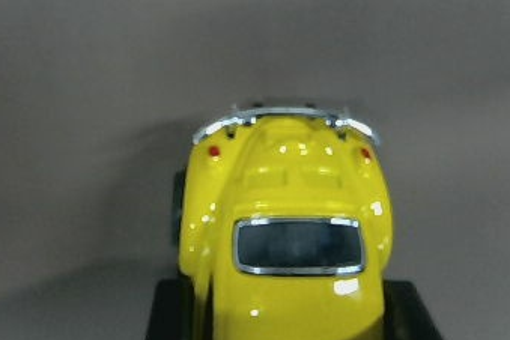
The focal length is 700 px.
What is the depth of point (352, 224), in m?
0.134
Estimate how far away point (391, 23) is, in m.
0.173
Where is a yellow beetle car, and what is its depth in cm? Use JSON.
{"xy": [286, 214], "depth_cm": 13.4}
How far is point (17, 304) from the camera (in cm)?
17.7
